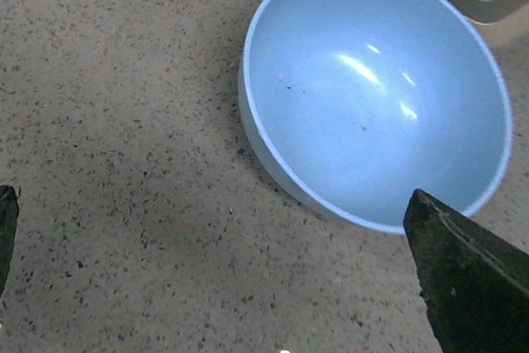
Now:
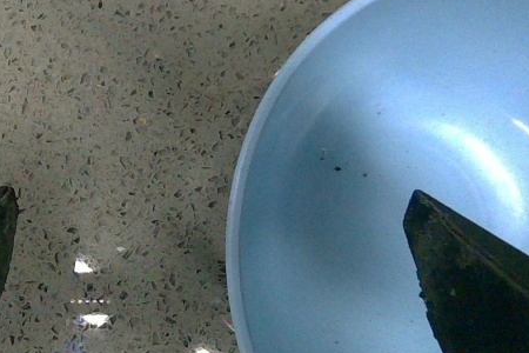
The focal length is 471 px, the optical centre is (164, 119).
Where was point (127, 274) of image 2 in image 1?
[173, 144]
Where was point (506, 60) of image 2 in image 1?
[368, 20]
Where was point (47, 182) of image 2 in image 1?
[122, 92]
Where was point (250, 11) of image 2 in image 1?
[233, 5]
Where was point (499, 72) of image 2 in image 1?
[366, 28]
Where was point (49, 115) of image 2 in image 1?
[122, 56]
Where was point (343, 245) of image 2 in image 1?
[295, 129]
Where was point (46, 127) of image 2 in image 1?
[120, 62]
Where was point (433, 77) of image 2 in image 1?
[334, 33]
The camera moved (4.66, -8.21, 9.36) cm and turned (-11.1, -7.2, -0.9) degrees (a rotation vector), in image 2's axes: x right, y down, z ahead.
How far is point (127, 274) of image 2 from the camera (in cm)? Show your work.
Match in image 1: (173, 144)
Lens distortion: small
Without the rotation = (173, 144) rotated by (11.1, 7.2, 0.9) degrees = (234, 53)
Parallax in y = 53 − 274 = -221 px
Pixels from centre = 53 − 119 = -66 px
Depth = (focal length × move down − pixels from centre × move ahead) / parallax = (471 × (-8.21) − (-66) × 9.36) / (-221) = (-3866.91 − (-617.76)) / (-221) = -3249.15 / (-221) = 14.7 cm
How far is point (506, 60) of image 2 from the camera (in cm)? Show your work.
Match in image 1: (368, 20)
Lens distortion: small
Without the rotation = (368, 20) rotated by (11.1, 7.2, 0.9) degrees = (462, -87)
Parallax in y = -87 − 60 = -147 px
Pixels from centre = -87 − 119 = -206 px
Depth = (focal length × move down − pixels from centre × move ahead) / parallax = (471 × (-8.21) − (-206) × 9.36) / (-147) = (-3866.91 − (-1928.16)) / (-147) = -1938.75 / (-147) = 13.2 cm
